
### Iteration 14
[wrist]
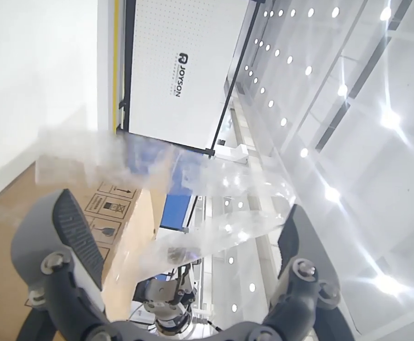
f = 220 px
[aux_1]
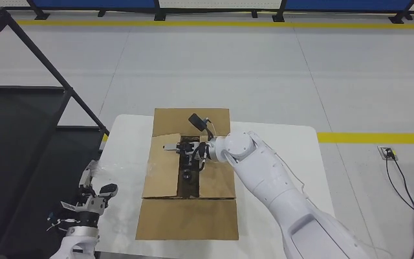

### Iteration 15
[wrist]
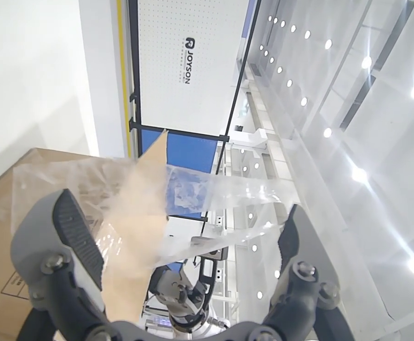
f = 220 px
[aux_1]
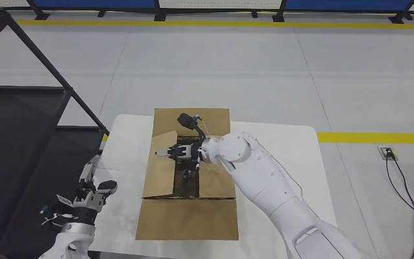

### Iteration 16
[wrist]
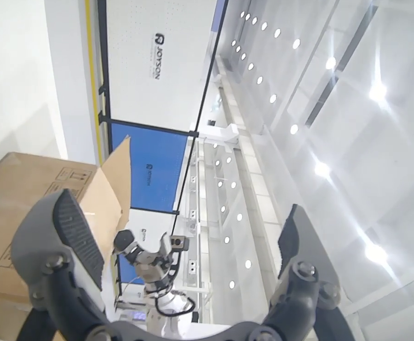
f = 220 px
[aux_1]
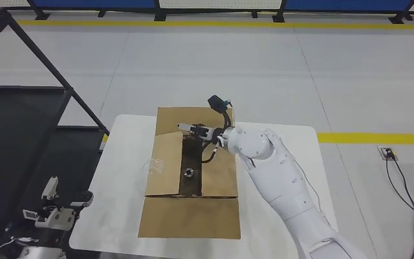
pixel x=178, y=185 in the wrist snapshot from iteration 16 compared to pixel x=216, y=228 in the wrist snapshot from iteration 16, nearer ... Pixel x=178, y=185 in the wrist snapshot from iteration 16.
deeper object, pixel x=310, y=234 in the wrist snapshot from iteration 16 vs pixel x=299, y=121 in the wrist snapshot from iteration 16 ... Pixel x=299, y=121 in the wrist snapshot from iteration 16.
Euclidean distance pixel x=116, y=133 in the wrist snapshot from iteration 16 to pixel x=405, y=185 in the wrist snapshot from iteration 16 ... 4.28 m.
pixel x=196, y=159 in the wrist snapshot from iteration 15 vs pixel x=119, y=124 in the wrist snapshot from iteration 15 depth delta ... 0.58 m.
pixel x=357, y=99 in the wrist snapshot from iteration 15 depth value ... 4.94 m.
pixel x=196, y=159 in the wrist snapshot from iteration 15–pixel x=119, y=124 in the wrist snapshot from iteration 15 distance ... 1.03 m.
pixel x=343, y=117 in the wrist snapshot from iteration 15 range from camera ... 5.12 m.
